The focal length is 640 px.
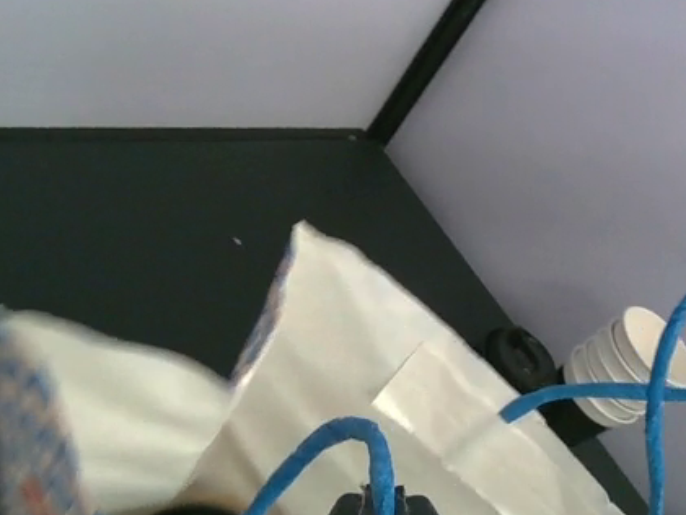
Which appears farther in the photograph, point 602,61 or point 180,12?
point 602,61

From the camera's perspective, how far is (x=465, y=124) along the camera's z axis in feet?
2.86

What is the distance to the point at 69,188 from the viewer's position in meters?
0.61

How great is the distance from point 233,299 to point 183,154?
0.648ft

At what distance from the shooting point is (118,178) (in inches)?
25.40

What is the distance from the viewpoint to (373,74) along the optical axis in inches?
34.34

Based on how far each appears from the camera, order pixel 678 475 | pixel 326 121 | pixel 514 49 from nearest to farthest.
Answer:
1. pixel 678 475
2. pixel 514 49
3. pixel 326 121

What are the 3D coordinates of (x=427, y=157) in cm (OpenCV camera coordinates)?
(12.2, -14.3, 92.7)

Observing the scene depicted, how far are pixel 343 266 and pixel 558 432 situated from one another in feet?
1.57

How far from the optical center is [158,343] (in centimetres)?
53.8

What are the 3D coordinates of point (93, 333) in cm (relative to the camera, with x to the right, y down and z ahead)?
(-19.8, 6.1, 51.6)

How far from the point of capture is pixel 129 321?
53.8 cm

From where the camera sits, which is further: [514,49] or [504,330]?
[514,49]

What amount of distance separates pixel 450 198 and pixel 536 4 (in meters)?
0.27

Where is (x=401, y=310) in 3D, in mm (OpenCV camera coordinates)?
(22, 20, 234)

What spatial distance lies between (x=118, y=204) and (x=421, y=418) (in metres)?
0.47

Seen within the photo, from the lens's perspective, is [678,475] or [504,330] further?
[678,475]

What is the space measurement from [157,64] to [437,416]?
550 millimetres

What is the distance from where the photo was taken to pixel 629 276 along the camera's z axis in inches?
28.72

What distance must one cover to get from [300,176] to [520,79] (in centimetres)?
30.1

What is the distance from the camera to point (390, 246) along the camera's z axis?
2.553ft

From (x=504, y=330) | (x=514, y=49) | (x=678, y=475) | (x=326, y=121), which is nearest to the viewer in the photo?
(x=504, y=330)

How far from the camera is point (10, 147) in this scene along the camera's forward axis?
1.992ft
